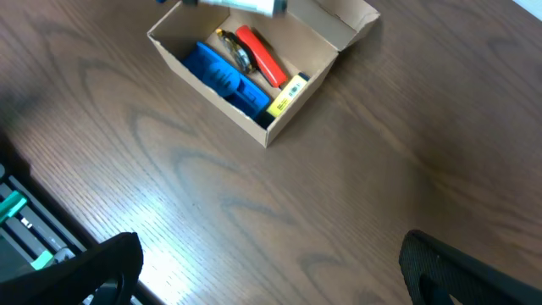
[request] What's the horizontal offset of the box near (306,36) from the tool tip in this view? I need it in mm.
[reply] right by 46
[request] What is the vertical displacement of the box near (306,36) from the gripper axis in the gripper's own frame? I need it in mm.
[reply] up by 59
[request] Along the gripper's pointing direction, how far is the fingertip plane from the box near (306,36)? I need it in mm. Just the number.
[reply] 308
